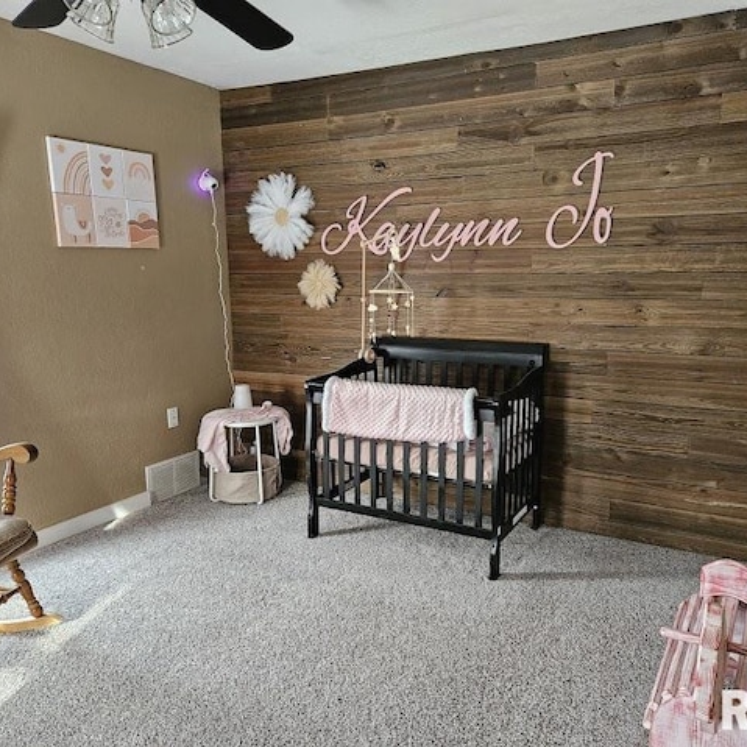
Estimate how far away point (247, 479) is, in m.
3.480
